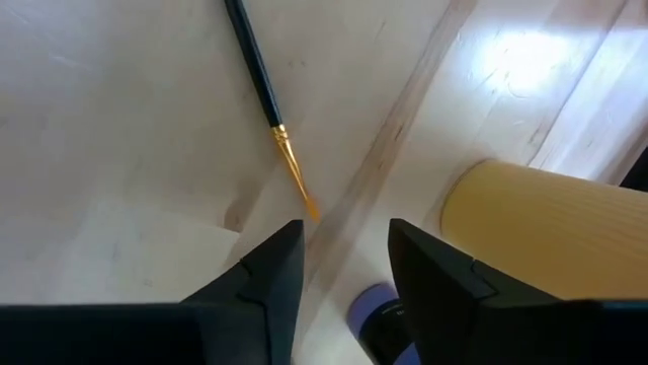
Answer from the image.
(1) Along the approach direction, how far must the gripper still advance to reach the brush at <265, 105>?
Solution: 1.7 cm or so.
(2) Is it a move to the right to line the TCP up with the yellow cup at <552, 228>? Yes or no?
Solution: Yes
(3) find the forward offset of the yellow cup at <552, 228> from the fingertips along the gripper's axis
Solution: About 1.2 cm, forward only.
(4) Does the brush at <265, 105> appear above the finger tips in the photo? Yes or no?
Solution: Yes.
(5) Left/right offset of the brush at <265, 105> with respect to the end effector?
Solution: I'd say 3.0 cm to the left.
